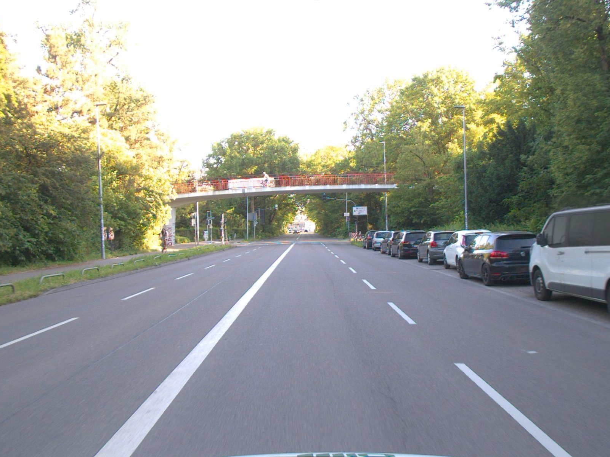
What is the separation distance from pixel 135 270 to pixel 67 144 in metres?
7.32

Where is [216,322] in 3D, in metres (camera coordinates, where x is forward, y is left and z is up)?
(10.21, 1.46, -1.48)

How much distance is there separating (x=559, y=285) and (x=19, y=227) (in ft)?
78.5

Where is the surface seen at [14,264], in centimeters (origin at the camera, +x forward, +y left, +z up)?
(2738, 1283, -154)

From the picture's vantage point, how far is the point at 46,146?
2775 cm

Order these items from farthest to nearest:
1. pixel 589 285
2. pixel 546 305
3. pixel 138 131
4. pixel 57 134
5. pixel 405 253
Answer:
pixel 138 131, pixel 405 253, pixel 57 134, pixel 546 305, pixel 589 285

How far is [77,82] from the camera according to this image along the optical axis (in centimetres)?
3683

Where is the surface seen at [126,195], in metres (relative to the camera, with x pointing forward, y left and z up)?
(45.85, 13.28, 2.37)

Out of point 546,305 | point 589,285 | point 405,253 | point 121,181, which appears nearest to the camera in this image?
point 589,285

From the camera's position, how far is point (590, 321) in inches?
411

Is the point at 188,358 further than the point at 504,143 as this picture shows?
No

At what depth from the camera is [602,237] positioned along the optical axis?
35.2 feet

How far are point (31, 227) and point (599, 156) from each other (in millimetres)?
23230

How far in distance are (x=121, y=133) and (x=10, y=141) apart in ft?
90.0

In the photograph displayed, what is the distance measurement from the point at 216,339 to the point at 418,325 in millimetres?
3298

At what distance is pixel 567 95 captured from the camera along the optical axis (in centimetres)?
2131

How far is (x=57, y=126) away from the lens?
1176 inches

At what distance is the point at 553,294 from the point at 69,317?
9.84 metres

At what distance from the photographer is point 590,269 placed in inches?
442

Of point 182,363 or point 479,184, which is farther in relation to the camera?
point 479,184

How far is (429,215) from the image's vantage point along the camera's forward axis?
180 ft

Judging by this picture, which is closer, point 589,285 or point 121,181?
point 589,285

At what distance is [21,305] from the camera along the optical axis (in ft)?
48.8
